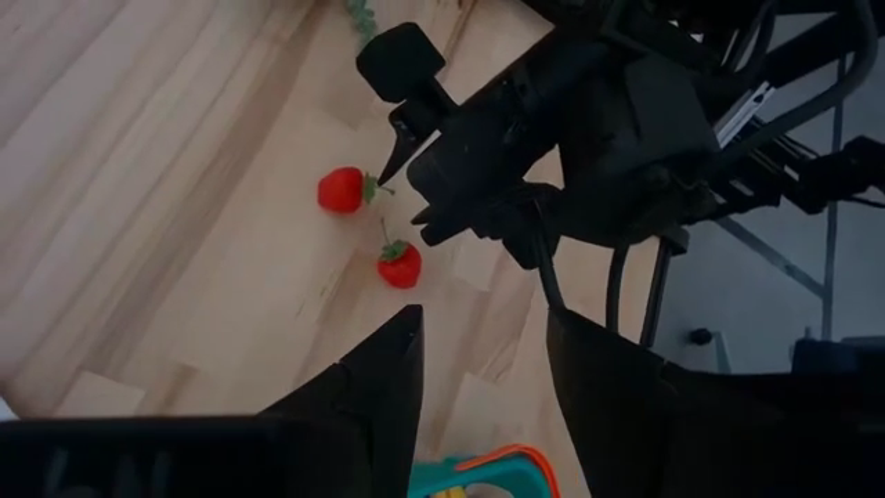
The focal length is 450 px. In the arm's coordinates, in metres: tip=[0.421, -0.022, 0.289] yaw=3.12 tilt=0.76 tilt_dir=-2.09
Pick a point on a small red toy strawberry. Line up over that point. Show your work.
Small red toy strawberry: at (349, 187)
Spot straight below the gripper: (310, 375)
Error right in the image ≈ 0.012 m
Error up in the image ≈ 0.152 m
Image right, in the arm's axes = (cos(yaw), sin(yaw)) = (cos(3.12), sin(3.12)) = (-1.000, 0.022)
Image up, in the arm's axes = (-sin(yaw), cos(yaw)) = (-0.022, -1.000)
Move = error right × image right + error up × image up = 0.012 × (-1.000, 0.022) + 0.152 × (-0.022, -1.000) = (-0.015, -0.152) m
Goal = tip + move = (0.421, -0.022) + (-0.015, -0.152) = (0.406, -0.174) m
Length of the move = √((-0.015)² + (-0.152)²) = 0.153 m
Lined up to begin with (within 0.02 m)? 0.153 ≥ 0.02, so no
